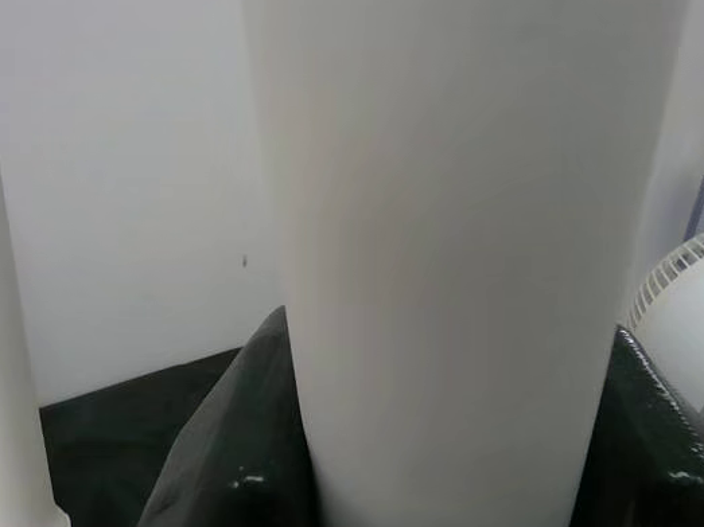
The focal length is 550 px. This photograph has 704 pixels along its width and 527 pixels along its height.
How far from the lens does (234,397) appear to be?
0.061 meters

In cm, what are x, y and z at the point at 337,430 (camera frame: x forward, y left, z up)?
(5.7, 0.2, -1.8)

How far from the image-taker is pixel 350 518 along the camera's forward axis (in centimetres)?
6.0

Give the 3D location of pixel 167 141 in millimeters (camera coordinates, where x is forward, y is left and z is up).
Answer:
(457, 151, 100)

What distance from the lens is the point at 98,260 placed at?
1.482 ft

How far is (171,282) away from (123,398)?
10.7cm

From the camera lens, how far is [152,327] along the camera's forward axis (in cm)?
49.9

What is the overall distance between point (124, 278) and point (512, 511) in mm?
462

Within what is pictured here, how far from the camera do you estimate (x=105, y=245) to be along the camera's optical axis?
0.452 m

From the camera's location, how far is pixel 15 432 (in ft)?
0.924

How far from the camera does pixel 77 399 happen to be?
17.79 inches

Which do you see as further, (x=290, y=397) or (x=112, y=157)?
(x=112, y=157)

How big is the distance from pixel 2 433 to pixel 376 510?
291 millimetres

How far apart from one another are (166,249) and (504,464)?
0.466 metres

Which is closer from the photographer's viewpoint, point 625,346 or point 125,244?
point 625,346

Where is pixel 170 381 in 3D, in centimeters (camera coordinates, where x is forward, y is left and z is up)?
(48.8, 16.1, -10.5)

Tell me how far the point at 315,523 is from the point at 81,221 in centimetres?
43.1

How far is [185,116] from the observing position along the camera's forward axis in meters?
0.459

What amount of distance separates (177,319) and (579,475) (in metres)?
0.489

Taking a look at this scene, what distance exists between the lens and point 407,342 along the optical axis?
52 millimetres

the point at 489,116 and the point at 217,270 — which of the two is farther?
the point at 217,270
